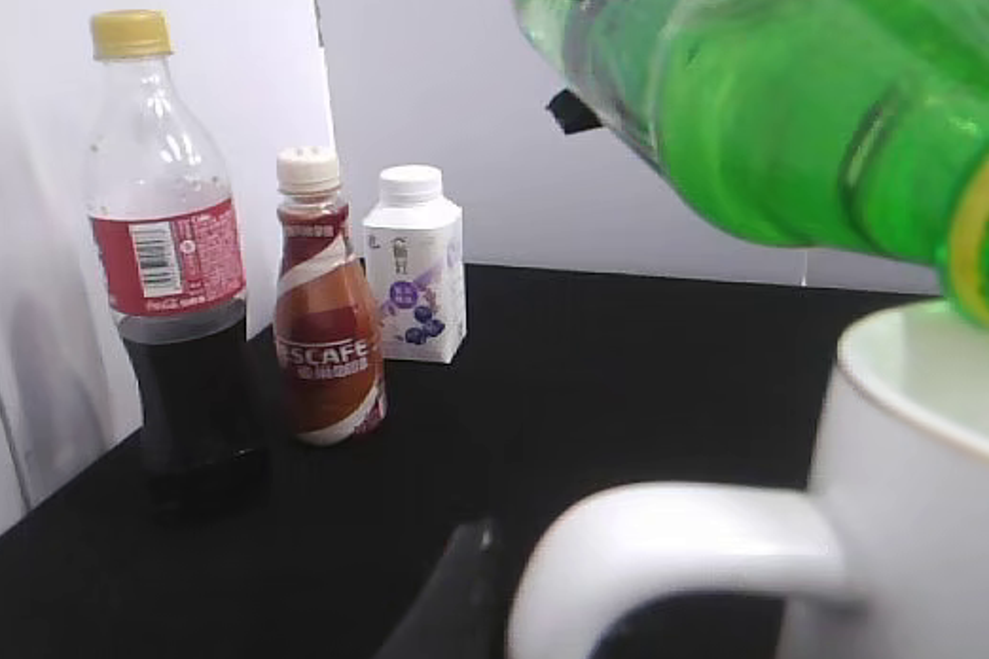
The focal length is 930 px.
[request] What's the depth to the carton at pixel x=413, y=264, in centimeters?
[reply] Close to 63 cm.
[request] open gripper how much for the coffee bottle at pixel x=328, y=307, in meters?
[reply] 0.05 m or so.
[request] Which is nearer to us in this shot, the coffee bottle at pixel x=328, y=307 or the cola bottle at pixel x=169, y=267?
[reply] The cola bottle is closest.
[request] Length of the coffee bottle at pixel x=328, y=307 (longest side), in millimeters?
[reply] I'd say 166 mm.
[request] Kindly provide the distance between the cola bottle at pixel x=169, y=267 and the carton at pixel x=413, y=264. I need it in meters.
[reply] Just about 0.22 m.
